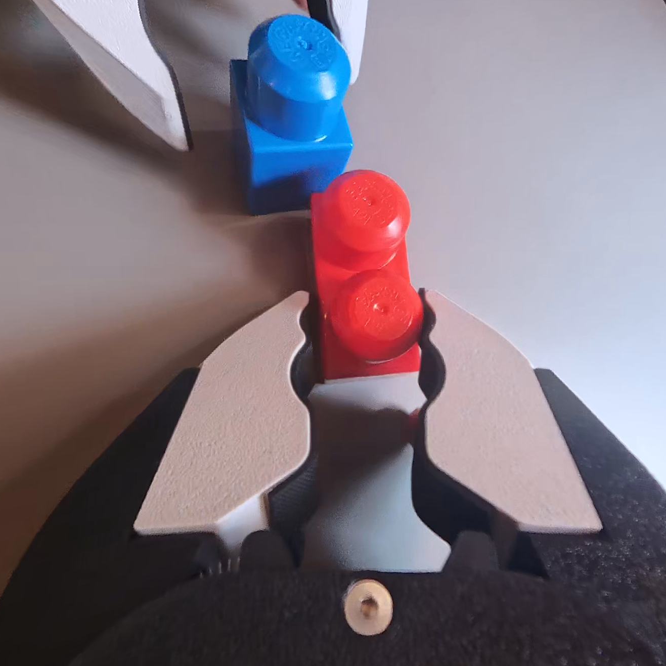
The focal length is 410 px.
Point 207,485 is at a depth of 0.071 m.
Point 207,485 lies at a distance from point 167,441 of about 0.014 m.
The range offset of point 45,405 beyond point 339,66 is 0.022 m.
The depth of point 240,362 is 0.099 m.
